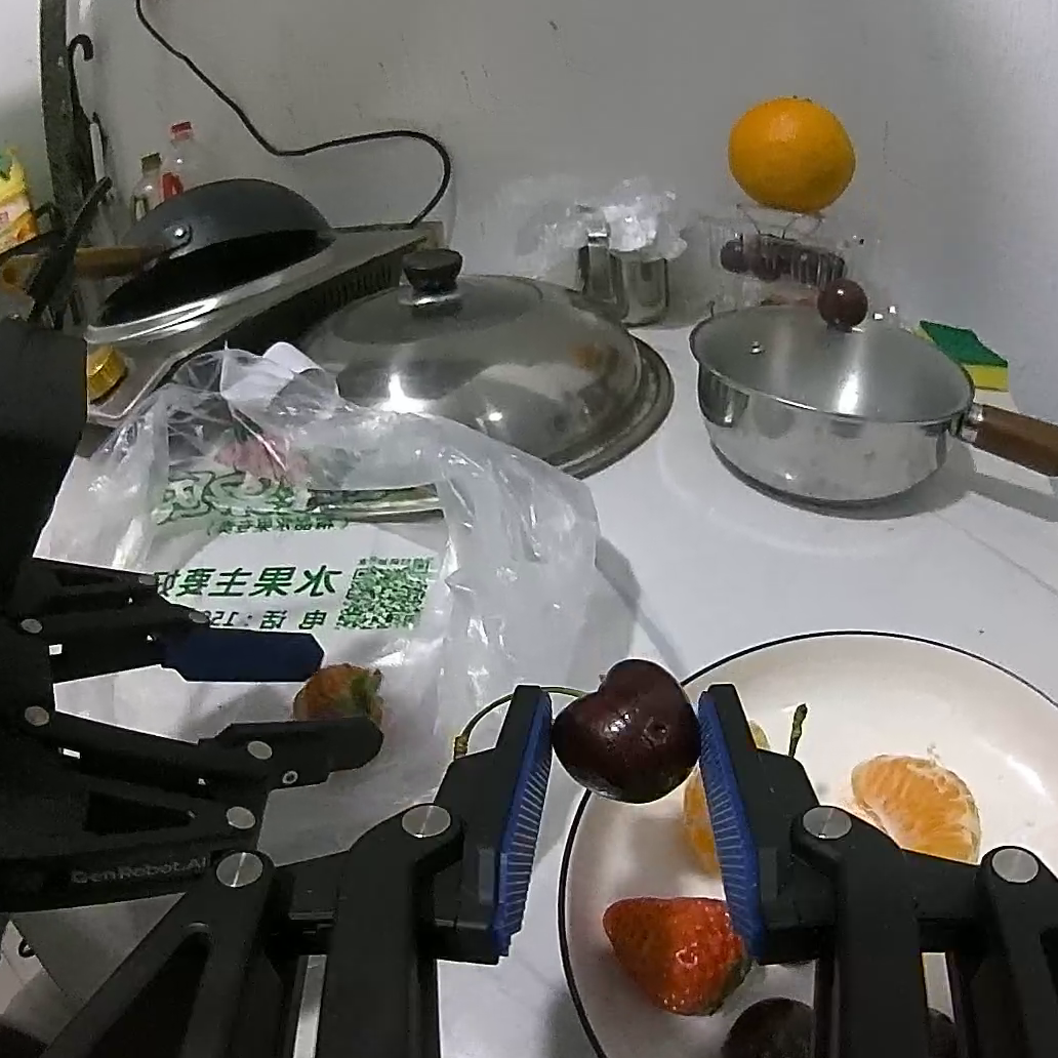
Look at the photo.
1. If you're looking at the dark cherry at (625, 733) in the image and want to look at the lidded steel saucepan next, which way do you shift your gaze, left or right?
right
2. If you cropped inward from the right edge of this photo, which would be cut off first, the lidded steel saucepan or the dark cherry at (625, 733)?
the lidded steel saucepan
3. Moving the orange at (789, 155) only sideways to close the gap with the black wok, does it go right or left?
left
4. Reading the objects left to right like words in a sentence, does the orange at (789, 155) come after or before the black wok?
after
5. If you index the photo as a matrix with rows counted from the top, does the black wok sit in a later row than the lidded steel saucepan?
no
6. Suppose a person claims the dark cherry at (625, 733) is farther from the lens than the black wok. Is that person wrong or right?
wrong
